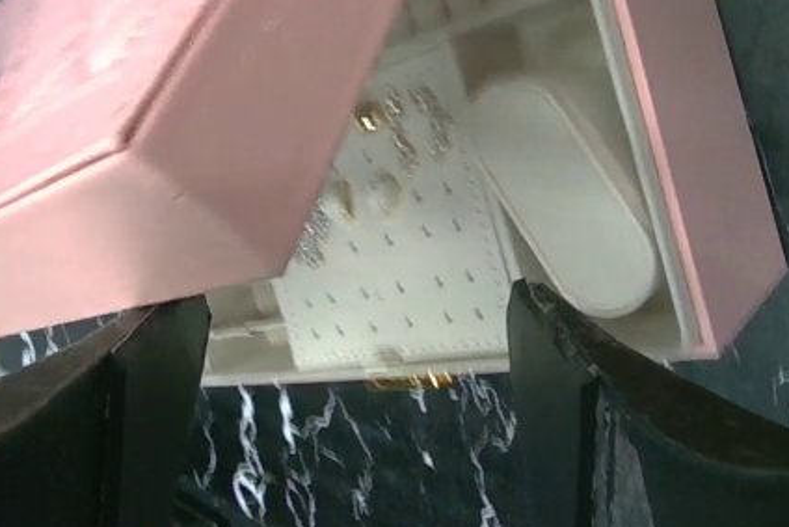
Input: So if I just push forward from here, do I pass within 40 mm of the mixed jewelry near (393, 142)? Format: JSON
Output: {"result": false}
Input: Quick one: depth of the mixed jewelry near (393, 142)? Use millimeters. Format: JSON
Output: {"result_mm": 260}
